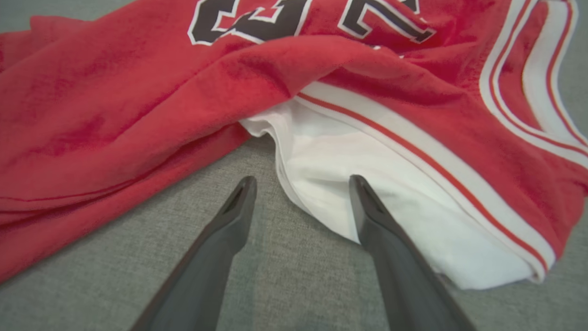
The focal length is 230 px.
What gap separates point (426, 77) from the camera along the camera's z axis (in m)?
0.111

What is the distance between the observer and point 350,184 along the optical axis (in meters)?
0.104

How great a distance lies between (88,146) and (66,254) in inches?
2.34

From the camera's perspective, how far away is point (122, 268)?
0.357 ft

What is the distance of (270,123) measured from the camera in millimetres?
115

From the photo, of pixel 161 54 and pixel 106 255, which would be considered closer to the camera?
pixel 106 255

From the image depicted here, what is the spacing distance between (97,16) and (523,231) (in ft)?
1.230

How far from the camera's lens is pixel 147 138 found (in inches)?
4.21

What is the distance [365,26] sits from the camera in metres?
0.130

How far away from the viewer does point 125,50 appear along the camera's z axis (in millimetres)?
143

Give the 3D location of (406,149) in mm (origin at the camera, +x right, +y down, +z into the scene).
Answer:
(58, -8, 119)

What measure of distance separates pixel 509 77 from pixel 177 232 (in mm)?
221

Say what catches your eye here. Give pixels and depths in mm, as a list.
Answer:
- white panel (404, 201): 110 mm

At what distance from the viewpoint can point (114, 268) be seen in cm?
10.9

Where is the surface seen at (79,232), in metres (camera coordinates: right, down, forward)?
(-0.106, 0.033, 0.111)

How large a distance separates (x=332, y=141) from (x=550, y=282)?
4.85 inches

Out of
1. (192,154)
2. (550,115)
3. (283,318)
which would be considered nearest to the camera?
(283,318)

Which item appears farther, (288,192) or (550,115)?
(550,115)
